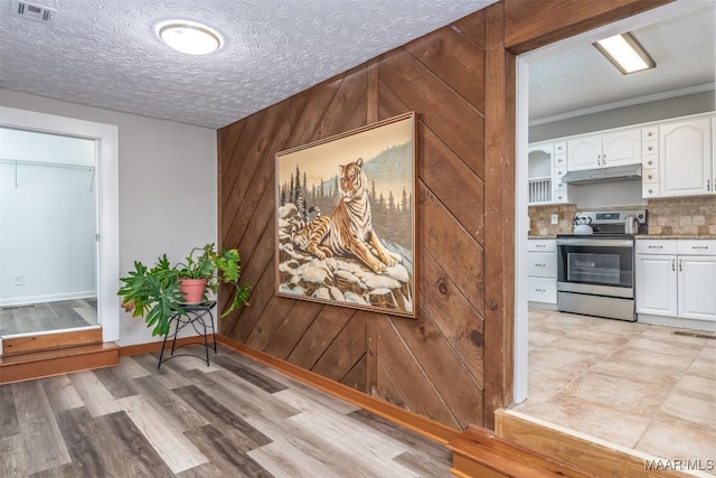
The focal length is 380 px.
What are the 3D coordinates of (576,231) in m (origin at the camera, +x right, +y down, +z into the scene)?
(2.77, -0.10, 4.84)

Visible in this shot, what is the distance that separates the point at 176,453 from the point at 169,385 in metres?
1.10

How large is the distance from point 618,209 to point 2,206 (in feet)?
27.7

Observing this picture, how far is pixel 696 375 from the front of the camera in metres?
2.47

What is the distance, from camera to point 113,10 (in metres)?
2.07

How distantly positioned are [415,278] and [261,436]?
131 centimetres

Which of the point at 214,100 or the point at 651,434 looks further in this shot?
the point at 214,100

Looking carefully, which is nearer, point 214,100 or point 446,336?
point 446,336

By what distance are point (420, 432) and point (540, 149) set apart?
4229 mm

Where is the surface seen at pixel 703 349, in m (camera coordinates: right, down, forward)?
(2.77, 0.89, 3.06)

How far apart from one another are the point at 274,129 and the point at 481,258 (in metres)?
2.40

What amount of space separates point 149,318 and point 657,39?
16.0 ft

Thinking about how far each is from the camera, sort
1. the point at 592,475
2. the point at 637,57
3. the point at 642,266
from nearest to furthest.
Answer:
the point at 592,475
the point at 637,57
the point at 642,266

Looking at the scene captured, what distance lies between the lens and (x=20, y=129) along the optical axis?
337 cm

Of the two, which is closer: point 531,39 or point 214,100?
point 531,39

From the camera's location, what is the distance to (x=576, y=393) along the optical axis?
2.18 meters

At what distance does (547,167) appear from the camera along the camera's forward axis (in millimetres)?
5238

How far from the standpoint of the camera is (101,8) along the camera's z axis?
2.05 metres

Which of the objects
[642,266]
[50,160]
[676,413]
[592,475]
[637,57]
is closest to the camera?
[592,475]

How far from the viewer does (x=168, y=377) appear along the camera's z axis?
3.23m

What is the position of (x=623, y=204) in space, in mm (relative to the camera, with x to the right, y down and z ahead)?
(3200, -418, 4594)

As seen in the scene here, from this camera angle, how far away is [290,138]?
3.39 meters

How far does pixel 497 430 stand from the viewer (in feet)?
6.37
